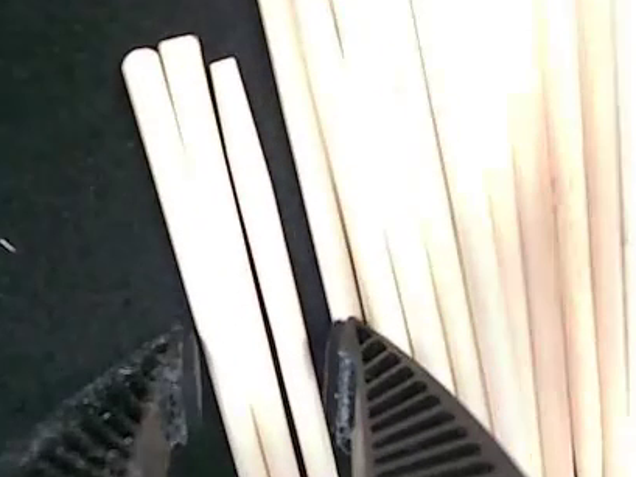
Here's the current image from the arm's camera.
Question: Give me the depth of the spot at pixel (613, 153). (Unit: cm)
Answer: The depth is 12.3 centimetres.

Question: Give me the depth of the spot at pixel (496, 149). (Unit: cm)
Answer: The depth is 12.0 centimetres.

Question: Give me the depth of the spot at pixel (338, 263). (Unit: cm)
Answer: The depth is 12.2 centimetres.

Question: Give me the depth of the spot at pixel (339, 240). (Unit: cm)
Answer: The depth is 12.0 centimetres.

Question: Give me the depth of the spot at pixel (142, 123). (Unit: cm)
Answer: The depth is 10.7 centimetres.

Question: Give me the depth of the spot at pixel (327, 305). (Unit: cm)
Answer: The depth is 12.5 centimetres.

